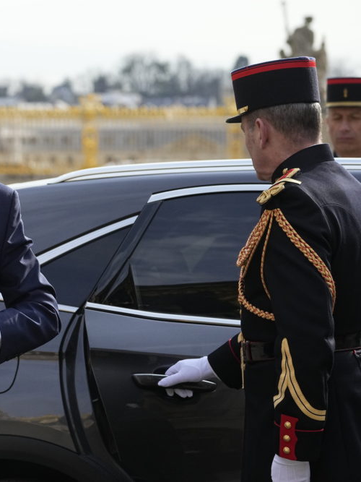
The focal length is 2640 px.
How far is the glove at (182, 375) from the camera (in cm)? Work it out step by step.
Opposite edges: (166, 393), (207, 358)
Real size ≈ 13.0 cm
Apparent size = √((207 - 166)² + (393 - 358)²) = 54 px
Depth = focal length × real size / apparent size = 2640 × 13.0 / 54 = 635.6 cm
